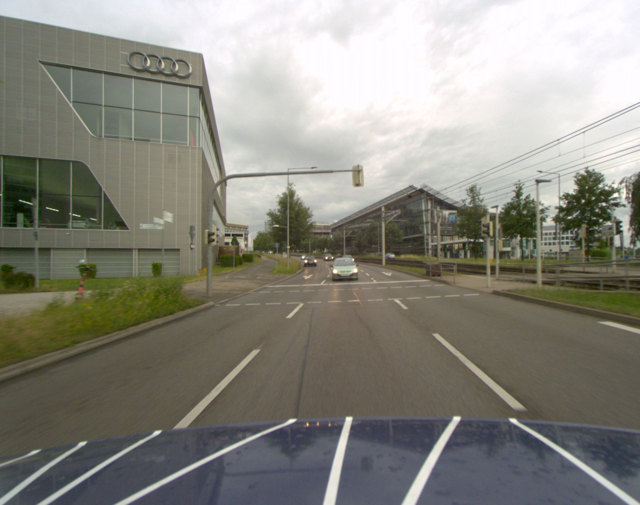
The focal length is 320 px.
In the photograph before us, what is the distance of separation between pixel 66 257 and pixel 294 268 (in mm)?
21247

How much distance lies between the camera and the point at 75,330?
698 centimetres

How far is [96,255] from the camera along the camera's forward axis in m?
33.5

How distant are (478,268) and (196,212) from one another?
28351 millimetres

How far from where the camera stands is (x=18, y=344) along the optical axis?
603 cm

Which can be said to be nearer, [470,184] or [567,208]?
[567,208]

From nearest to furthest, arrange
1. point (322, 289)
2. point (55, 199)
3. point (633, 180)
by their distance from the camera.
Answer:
point (322, 289) → point (633, 180) → point (55, 199)

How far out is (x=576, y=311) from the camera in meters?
7.07

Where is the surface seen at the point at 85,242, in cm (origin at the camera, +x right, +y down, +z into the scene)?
(-2196, -95, 3267)

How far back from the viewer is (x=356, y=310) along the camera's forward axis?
32.2 ft

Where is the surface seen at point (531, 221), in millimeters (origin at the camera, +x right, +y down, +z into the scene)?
(28449, -4157, 40156)

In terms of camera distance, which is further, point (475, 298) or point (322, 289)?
point (322, 289)

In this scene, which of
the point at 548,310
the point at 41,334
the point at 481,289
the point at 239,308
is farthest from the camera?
the point at 481,289

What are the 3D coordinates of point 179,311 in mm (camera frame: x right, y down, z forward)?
(-4069, 1765, 9853)

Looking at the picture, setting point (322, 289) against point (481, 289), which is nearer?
point (481, 289)

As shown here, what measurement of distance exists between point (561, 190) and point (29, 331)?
4719 centimetres

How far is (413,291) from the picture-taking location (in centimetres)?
1363

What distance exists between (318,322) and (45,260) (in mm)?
35229

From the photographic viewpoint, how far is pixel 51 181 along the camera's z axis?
58.4m

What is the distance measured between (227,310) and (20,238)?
3146cm

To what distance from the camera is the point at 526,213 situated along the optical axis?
42.9 meters

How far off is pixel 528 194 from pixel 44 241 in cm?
5517

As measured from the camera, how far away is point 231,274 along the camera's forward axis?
2798cm
